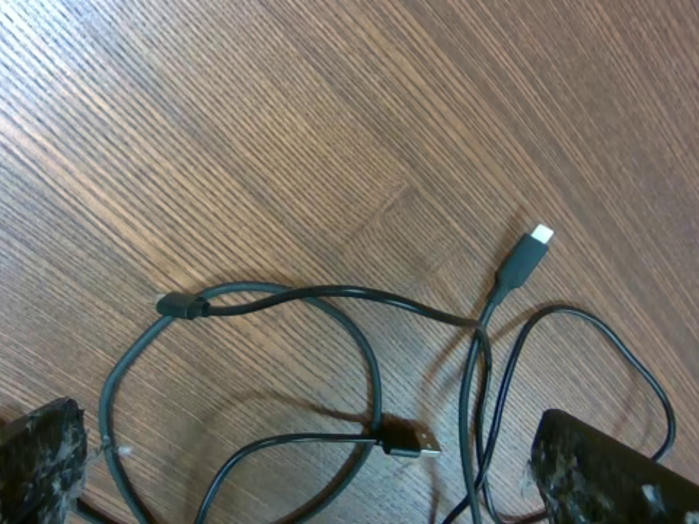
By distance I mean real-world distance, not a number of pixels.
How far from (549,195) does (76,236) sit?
0.663ft

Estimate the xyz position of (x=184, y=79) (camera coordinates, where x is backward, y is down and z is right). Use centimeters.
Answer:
(-16.7, -6.6, -6.0)

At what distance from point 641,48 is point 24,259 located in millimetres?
275

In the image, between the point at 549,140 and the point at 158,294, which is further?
the point at 549,140

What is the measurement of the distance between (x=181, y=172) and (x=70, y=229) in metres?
0.04

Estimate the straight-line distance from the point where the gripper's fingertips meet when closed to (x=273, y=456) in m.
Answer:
0.13

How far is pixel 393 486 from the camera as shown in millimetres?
234

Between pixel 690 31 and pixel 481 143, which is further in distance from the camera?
pixel 690 31

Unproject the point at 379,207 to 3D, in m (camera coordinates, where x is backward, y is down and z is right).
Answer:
(-0.200, -0.023, 0.012)

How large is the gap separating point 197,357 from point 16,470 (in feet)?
0.39

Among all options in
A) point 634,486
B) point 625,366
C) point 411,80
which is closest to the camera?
point 634,486

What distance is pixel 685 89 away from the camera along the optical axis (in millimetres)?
235

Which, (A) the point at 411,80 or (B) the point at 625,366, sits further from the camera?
(B) the point at 625,366

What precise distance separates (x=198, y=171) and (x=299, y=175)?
39 millimetres

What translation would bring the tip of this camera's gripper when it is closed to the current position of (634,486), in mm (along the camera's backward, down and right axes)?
(24, -1, 49)

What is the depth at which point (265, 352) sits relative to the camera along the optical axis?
19.8cm

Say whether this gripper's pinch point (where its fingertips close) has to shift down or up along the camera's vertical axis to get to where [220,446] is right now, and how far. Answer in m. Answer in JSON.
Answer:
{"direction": "down", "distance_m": 0.046}

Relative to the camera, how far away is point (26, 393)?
0.17 m

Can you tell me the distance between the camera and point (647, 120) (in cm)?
23.3

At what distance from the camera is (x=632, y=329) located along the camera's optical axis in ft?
0.85

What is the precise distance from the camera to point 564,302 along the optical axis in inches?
9.49

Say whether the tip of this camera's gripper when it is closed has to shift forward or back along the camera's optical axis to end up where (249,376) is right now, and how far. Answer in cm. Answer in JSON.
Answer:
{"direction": "forward", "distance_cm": 10.3}

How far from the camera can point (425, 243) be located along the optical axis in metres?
0.21

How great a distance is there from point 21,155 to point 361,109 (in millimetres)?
126

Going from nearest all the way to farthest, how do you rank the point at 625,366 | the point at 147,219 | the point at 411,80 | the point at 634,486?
the point at 634,486, the point at 147,219, the point at 411,80, the point at 625,366

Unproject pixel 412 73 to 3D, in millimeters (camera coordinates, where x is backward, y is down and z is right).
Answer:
(-193, -76, 25)

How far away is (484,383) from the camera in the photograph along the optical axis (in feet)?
0.78
